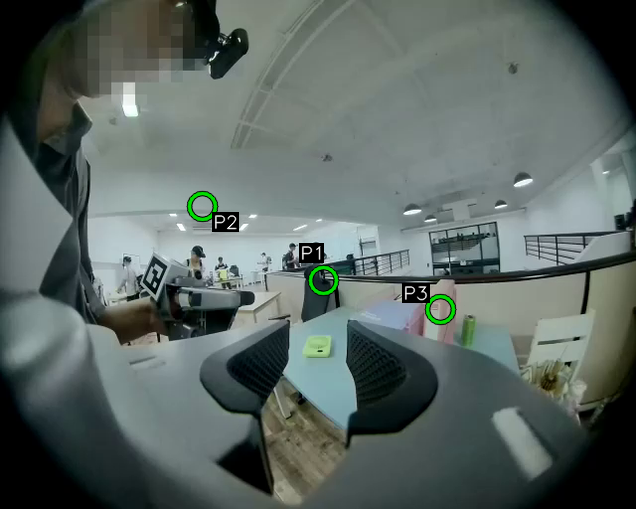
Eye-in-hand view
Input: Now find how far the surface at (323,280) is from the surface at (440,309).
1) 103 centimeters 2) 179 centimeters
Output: 1
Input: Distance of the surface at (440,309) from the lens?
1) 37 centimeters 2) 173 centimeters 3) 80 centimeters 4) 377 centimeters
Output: 1
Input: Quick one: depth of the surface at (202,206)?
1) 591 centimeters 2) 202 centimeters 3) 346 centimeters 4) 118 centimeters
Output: 2
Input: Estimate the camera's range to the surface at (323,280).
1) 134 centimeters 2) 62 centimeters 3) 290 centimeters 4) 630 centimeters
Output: 1
